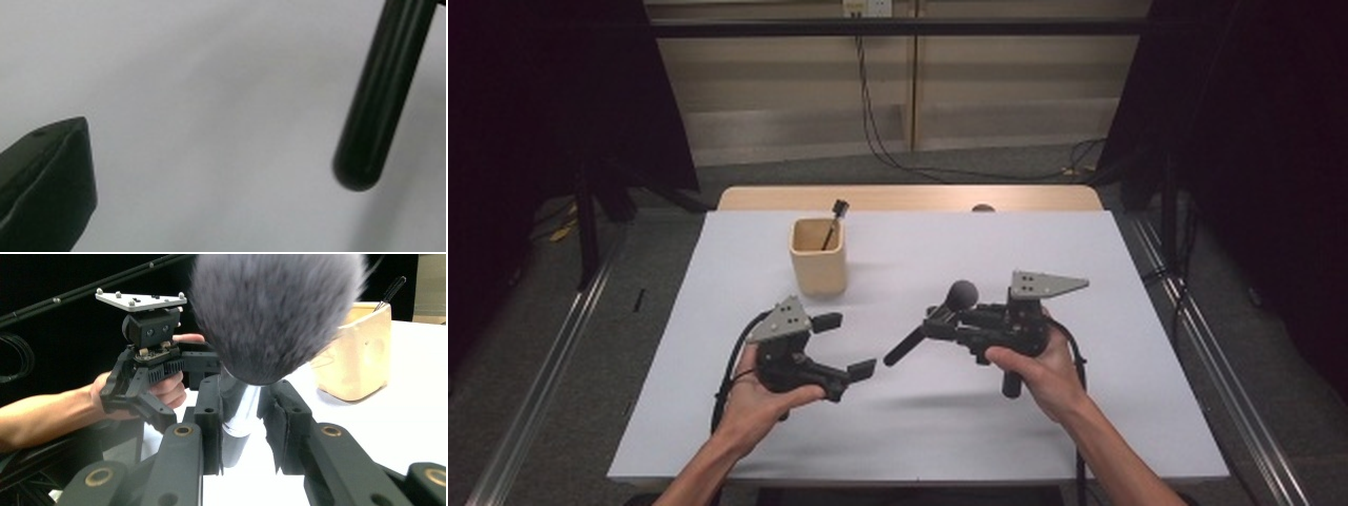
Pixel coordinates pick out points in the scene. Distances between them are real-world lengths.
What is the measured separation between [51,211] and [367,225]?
18.9 centimetres

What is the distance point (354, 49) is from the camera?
1.225 feet

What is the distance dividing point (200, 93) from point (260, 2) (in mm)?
173

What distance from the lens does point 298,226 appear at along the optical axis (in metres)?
0.218

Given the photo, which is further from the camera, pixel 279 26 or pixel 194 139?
pixel 279 26

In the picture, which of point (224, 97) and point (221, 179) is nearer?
point (221, 179)

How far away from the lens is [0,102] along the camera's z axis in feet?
0.845

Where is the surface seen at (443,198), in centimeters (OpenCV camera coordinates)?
(13.5, 4.5, 24.6)

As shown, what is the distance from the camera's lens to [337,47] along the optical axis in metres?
0.371

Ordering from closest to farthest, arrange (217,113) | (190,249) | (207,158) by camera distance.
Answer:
(190,249)
(207,158)
(217,113)

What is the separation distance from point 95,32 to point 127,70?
0.057 meters

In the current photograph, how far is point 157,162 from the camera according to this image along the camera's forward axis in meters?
0.238

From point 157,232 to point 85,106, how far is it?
0.343ft

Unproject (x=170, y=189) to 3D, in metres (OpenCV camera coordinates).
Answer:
(-0.028, 0.034, 0.225)

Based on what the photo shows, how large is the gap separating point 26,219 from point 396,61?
0.352 feet

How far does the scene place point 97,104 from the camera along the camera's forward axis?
10.54 inches

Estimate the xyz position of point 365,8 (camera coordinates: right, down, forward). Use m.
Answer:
(0.162, -0.133, 0.448)

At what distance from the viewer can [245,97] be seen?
0.973 feet

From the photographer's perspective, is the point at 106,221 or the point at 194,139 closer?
the point at 106,221

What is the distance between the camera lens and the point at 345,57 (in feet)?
1.177

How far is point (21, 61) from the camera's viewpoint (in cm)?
29.1

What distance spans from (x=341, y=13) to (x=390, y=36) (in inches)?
12.85

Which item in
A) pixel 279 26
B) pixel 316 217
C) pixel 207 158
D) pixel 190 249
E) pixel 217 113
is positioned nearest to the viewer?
pixel 190 249
